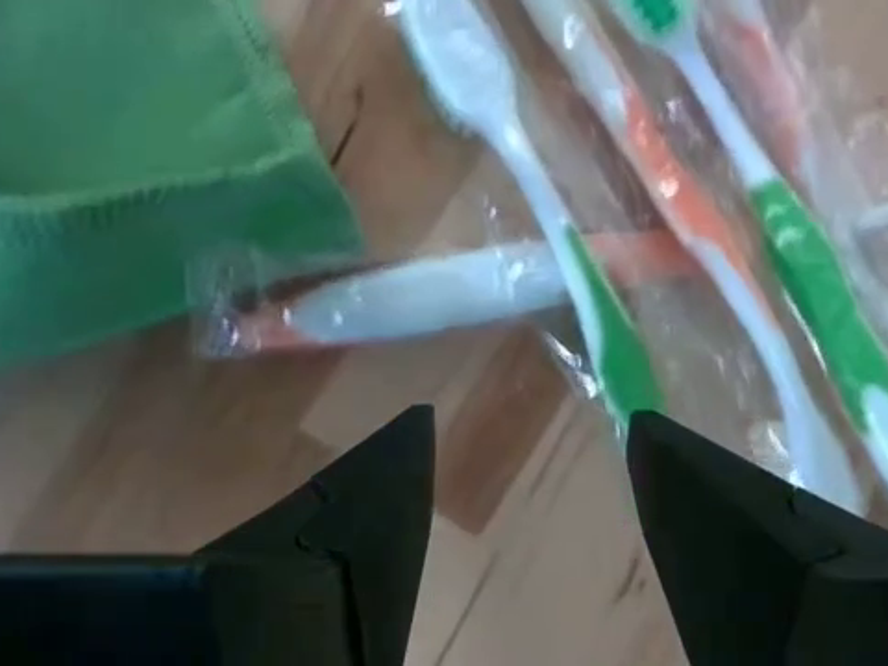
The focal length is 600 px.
**Question:** From the hand camera, give the green cloth at (84, 167)'s vertical offset from the gripper centerline.
**Answer:** Nudge it 4.8 centimetres up.

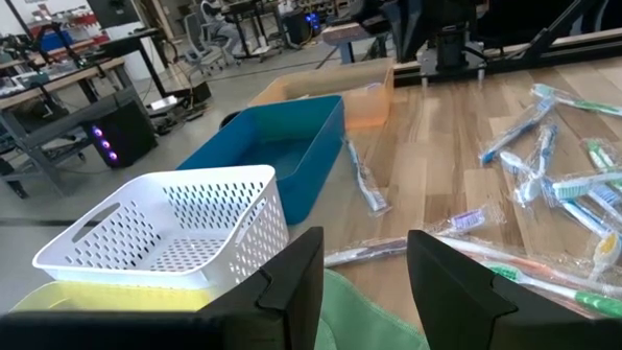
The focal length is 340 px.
**Question:** From the hand camera, give the folded green cloth at (364, 334)'s vertical offset from the gripper centerline.
**Answer:** Nudge it 13.7 centimetres down.

